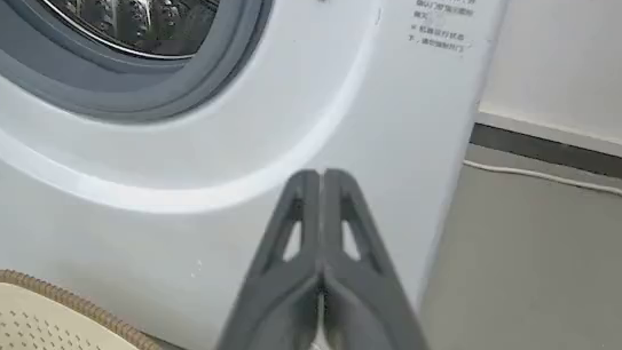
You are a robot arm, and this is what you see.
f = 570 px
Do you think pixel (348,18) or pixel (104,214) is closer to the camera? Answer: pixel (348,18)
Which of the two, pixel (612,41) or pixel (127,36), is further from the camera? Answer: pixel (612,41)
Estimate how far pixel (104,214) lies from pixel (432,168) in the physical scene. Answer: ~31.1 cm
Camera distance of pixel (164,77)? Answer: ~44.1 cm
